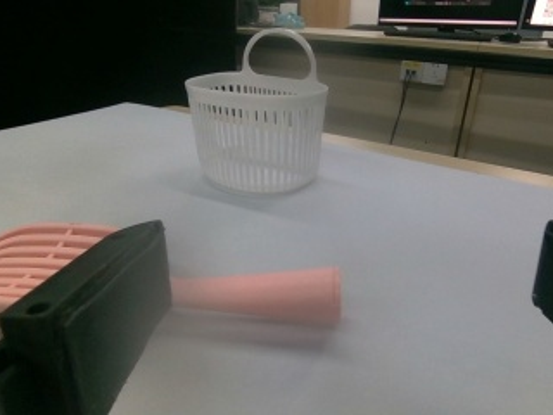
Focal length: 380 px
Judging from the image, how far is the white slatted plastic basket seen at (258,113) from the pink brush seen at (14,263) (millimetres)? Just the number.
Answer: 194
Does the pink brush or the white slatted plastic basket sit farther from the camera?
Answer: white slatted plastic basket
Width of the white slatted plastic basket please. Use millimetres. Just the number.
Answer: 125
